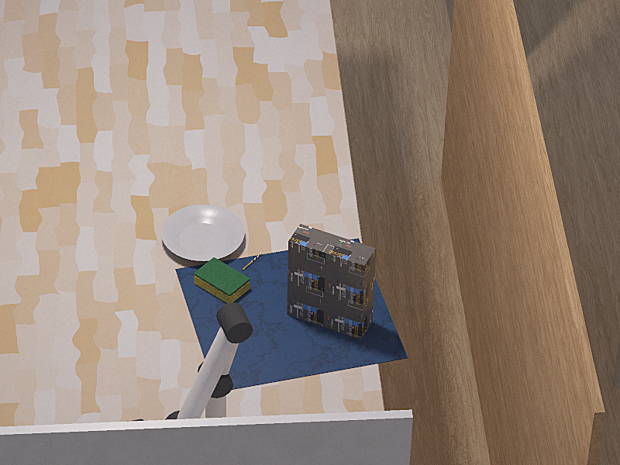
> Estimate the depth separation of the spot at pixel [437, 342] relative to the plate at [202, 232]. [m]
0.95 m
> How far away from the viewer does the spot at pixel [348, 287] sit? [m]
4.99 m
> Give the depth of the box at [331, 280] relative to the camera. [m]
5.00 m
